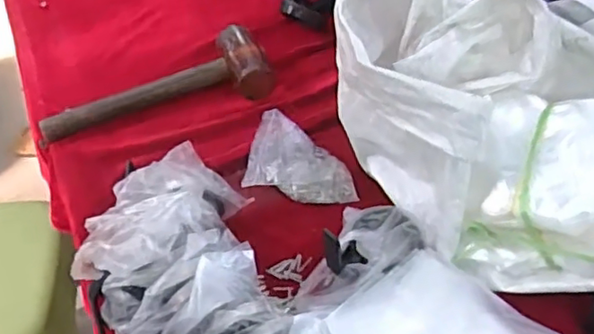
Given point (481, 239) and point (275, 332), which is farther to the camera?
point (481, 239)

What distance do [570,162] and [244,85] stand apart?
0.403m

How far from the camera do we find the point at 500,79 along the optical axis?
64.8 cm

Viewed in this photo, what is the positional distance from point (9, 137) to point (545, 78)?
5.039 feet

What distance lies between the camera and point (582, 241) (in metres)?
0.534

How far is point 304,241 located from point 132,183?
18.7 centimetres

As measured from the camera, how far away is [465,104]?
557mm

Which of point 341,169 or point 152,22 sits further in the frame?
point 152,22

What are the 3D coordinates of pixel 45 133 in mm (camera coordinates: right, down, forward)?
(-311, -42, 756)

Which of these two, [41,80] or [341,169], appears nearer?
[341,169]

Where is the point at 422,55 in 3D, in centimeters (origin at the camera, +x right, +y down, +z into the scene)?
(13.2, -11.8, 64.5)

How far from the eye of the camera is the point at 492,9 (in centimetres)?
65.2

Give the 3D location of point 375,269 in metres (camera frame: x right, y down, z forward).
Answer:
(0.075, 0.098, 0.581)

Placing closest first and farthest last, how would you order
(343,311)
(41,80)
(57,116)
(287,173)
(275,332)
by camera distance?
(275,332)
(343,311)
(287,173)
(57,116)
(41,80)

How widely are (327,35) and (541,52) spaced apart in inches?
12.93

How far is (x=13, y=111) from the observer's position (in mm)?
1812

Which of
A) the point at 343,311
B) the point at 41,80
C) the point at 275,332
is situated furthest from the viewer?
the point at 41,80

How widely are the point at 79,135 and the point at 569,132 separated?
56.1 centimetres

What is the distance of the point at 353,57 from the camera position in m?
0.613

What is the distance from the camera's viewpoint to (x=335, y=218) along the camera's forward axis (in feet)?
2.193

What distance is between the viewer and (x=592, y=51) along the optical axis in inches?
26.01

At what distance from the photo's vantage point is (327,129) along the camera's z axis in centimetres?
75.7

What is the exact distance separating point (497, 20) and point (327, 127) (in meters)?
0.231
